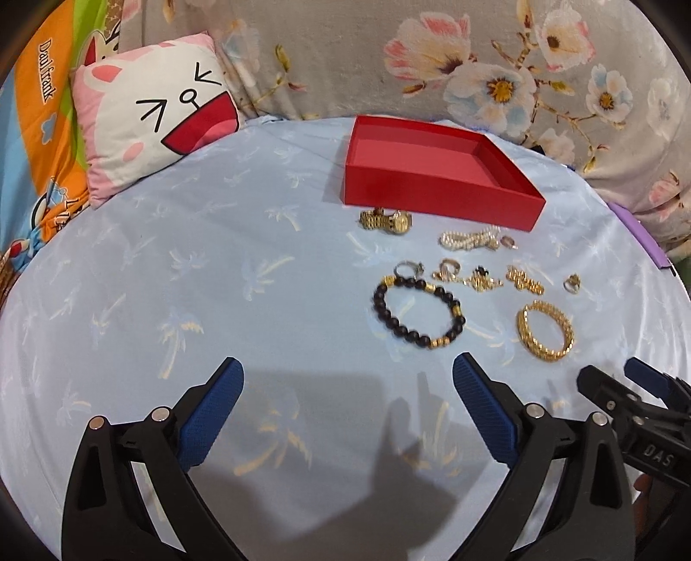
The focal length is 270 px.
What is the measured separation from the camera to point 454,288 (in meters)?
0.20

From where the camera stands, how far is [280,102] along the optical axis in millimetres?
503

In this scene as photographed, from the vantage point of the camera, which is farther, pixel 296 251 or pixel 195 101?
pixel 195 101

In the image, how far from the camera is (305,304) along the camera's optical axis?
183 millimetres

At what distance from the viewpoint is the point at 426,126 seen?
0.40 metres

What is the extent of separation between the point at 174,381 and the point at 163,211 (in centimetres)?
23.4

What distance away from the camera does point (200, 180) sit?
32.8 centimetres

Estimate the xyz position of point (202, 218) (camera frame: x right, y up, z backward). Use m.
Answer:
(-0.157, 0.067, -0.255)

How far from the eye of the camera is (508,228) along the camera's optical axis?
0.27 m

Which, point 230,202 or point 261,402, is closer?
point 261,402

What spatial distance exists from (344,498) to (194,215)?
0.29 meters

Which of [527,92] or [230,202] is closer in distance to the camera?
[230,202]

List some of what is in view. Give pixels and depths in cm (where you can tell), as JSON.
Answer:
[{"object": "cat-face cushion", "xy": [156, 121], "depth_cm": 31.2}, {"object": "black bead bracelet", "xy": [419, 312]}]

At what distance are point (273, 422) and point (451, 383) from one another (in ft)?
0.35

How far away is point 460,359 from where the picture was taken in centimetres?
10.2

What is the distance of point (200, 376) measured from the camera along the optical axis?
0.451 ft

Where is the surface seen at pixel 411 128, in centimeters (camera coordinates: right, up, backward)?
(11.7, 27.0, -40.7)

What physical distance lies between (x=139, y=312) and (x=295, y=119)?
0.56 meters
